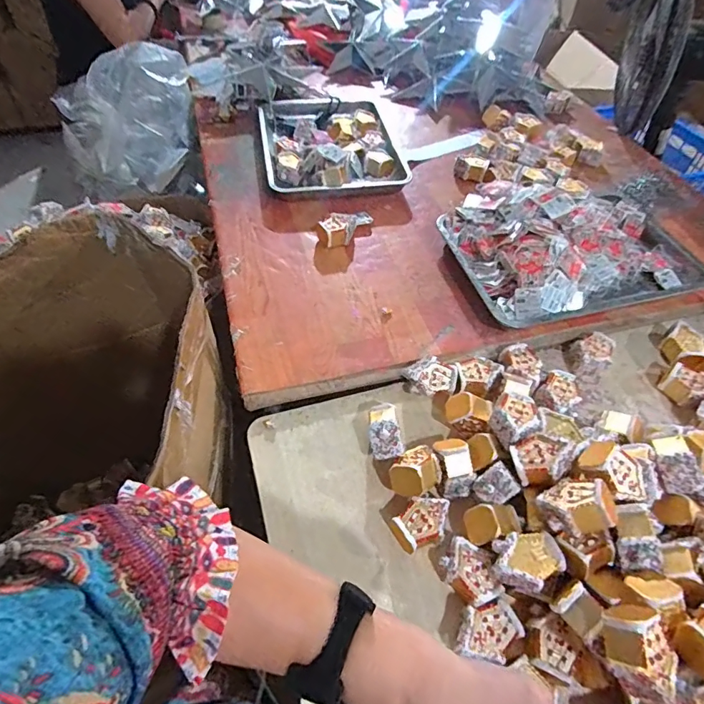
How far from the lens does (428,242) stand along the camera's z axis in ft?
3.345

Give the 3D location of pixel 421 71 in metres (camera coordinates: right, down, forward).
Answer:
(0.220, -0.885, 1.449)

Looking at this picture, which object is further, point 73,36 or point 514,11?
point 514,11

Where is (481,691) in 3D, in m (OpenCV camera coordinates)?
(0.081, 0.211, 0.286)

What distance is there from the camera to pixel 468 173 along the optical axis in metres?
1.156

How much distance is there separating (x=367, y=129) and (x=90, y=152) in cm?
84.2

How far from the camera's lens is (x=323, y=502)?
67.9cm

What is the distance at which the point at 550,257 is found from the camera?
0.874 metres

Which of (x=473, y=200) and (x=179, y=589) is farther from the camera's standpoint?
(x=473, y=200)

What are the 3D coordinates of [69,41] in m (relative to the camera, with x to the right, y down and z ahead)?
(-1.053, -1.159, 1.711)

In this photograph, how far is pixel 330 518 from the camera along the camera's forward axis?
2.179 feet

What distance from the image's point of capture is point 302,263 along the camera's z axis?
0.961m

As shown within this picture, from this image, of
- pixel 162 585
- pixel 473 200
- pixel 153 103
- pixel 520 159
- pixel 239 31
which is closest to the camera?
pixel 162 585

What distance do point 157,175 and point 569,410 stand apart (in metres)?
1.345

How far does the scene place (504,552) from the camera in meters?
0.576

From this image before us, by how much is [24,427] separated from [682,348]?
139.0 centimetres

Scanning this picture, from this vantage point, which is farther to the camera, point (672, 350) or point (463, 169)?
point (463, 169)

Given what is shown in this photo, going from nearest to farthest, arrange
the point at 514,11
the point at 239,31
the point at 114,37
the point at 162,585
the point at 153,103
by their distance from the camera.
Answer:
the point at 162,585
the point at 153,103
the point at 114,37
the point at 239,31
the point at 514,11

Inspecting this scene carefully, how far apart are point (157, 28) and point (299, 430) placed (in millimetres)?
2036

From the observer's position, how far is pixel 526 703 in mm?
288

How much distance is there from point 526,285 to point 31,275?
0.888 metres

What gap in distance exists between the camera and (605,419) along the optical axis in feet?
2.384

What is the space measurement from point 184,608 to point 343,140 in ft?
3.736
